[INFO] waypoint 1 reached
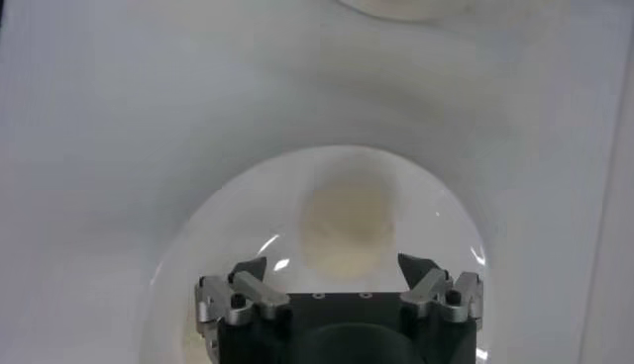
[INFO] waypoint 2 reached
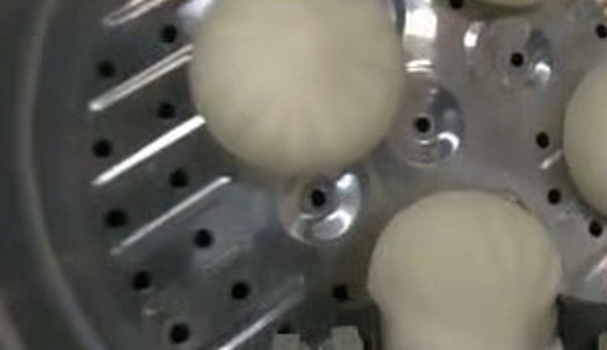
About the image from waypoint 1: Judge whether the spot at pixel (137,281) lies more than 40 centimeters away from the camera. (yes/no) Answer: no
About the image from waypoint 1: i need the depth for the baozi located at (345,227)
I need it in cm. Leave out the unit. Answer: 28.9
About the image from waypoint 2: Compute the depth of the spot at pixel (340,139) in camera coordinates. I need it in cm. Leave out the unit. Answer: 21.1
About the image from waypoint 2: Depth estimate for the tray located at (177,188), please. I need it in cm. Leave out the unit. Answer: 25.4
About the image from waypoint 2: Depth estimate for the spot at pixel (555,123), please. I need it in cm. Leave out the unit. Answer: 26.7
